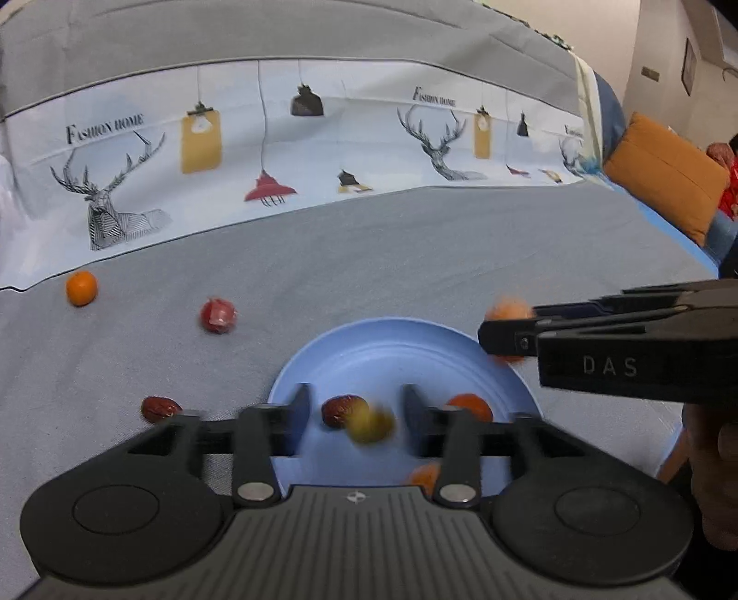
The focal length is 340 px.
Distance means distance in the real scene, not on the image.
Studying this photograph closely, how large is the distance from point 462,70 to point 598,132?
0.763m

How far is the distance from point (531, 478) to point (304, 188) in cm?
51.1

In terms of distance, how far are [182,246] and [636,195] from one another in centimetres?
143.8

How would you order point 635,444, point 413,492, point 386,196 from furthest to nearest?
point 386,196 → point 635,444 → point 413,492

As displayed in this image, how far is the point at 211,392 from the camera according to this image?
0.787ft

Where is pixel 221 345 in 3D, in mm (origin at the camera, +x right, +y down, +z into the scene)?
(-119, 30, 276)

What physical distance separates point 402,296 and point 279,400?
0.177 meters

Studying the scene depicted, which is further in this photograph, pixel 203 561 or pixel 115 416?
pixel 115 416

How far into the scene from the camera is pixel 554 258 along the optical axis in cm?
45.3

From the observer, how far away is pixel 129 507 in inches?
1.85

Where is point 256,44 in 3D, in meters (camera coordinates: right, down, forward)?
(-0.164, -0.416, 0.402)

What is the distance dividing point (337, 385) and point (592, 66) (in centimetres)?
142.0

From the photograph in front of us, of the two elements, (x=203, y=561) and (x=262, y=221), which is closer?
(x=203, y=561)

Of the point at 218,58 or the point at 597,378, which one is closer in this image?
the point at 597,378

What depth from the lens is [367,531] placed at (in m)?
0.051

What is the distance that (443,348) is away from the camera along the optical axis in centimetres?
28.4

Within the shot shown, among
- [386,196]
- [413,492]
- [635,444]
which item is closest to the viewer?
[413,492]

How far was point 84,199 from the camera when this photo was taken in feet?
1.171

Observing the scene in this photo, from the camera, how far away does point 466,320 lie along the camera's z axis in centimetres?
33.3

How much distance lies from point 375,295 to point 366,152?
34.4 cm

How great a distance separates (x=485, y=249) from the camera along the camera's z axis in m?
0.441

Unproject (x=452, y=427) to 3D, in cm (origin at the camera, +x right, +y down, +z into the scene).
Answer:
(2.6, 3.3, 9.1)

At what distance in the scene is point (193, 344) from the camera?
27.1 centimetres
